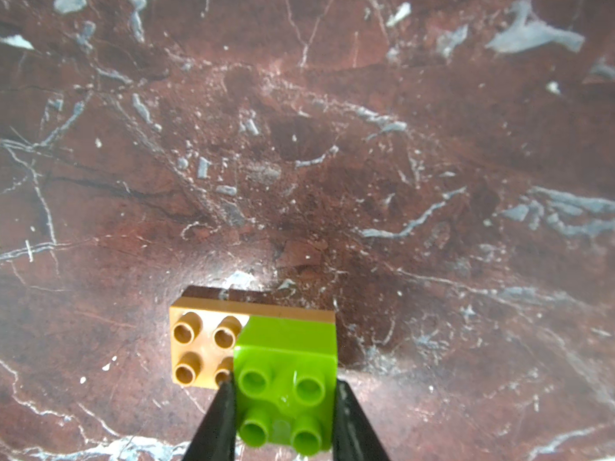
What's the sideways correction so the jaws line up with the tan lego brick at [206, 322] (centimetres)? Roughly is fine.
Left by 3 cm.

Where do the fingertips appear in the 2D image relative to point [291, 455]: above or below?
Above.

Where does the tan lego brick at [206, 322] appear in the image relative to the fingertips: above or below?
Above.

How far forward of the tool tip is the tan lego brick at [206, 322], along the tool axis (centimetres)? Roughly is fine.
2 cm.

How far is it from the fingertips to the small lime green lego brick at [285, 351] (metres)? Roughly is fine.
0.02 m.

